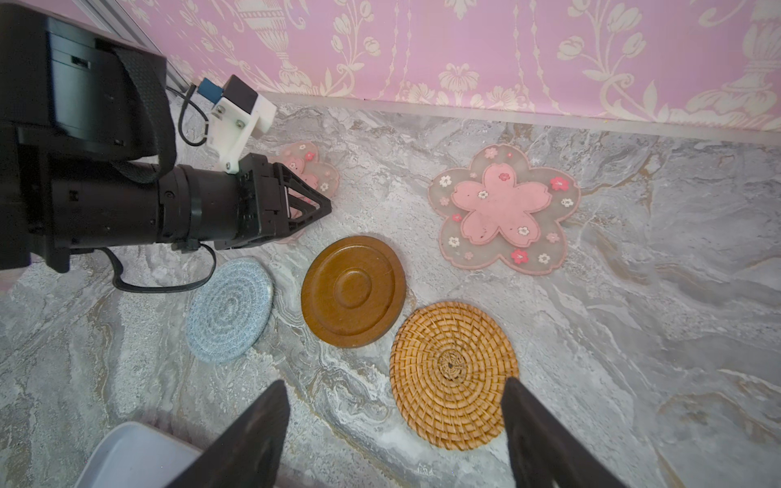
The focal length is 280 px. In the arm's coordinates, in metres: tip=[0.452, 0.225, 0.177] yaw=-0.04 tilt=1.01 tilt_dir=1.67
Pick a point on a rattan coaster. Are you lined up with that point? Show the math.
Rattan coaster: at (454, 375)
Where the gripper would land, going straight down: (429, 403)
Error right in the picture ≈ 0.022 m
Error up in the picture ≈ 0.019 m
Picture right, in the arm's axes = (cos(yaw), sin(yaw)) = (cos(-0.04), sin(-0.04)) = (0.999, -0.040)
Picture up, in the arm's axes = (-sin(yaw), cos(yaw)) = (0.040, 0.999)
Move = error right × picture right + error up × picture up = 0.022 × (0.999, -0.040) + 0.019 × (0.040, 0.999) = (0.023, 0.018) m
Target = tip + move = (0.452, 0.225) + (0.023, 0.018) = (0.475, 0.243) m
Length of the move = √(0.023² + 0.018²) = 0.029 m
Lined up (within 0.02 m)? 0.029 ≥ 0.02, so no
